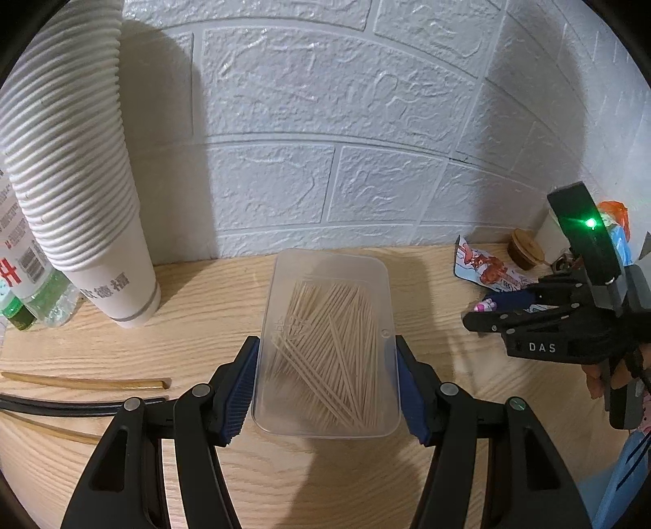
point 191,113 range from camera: 109 millimeters.
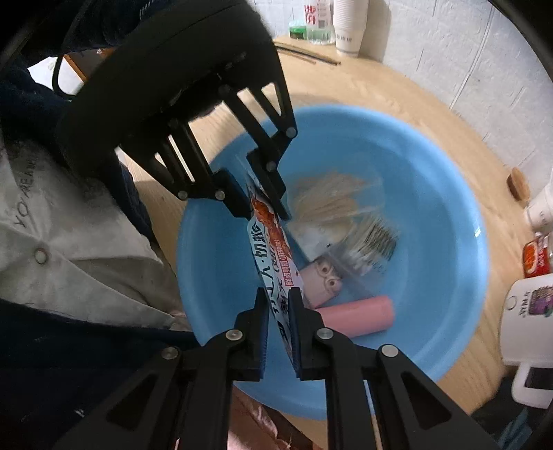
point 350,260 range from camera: 188 millimeters.
